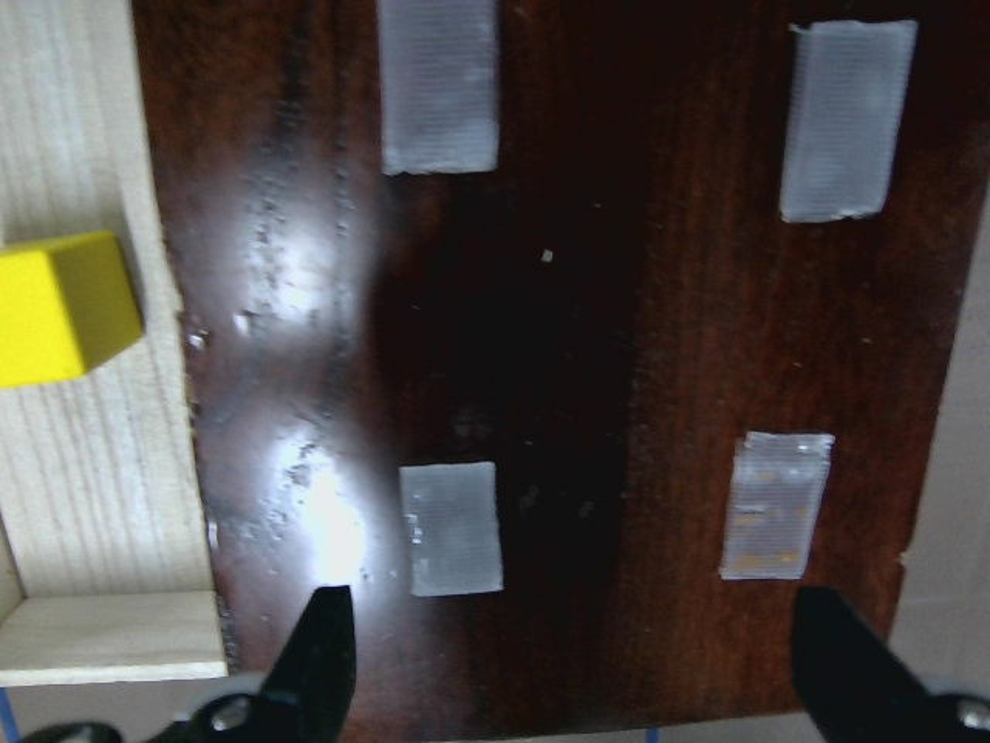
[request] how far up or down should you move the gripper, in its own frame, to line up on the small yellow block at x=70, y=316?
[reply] The gripper's vertical error to the small yellow block at x=70, y=316, expressed in its own frame, is 3.7 centimetres up.
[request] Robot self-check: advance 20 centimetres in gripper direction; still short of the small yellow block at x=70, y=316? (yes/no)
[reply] no
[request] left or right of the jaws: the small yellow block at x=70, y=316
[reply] To reach the small yellow block at x=70, y=316, the hand has to go left.
